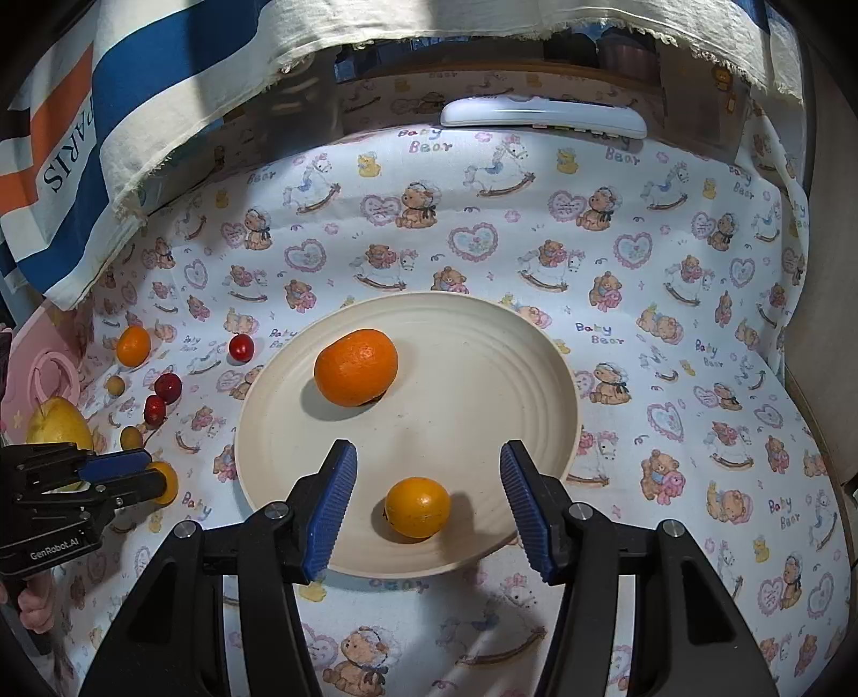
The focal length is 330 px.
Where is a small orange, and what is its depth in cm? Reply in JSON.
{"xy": [355, 369], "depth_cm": 17.2}
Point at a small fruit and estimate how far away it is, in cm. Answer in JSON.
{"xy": [415, 502], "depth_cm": 12.8}
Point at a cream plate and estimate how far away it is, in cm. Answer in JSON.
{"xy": [481, 380], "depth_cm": 20.1}
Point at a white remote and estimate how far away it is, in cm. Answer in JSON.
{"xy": [504, 110], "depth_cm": 15.9}
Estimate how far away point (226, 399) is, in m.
0.224
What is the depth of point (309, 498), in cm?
8.0
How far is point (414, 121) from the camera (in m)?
0.236
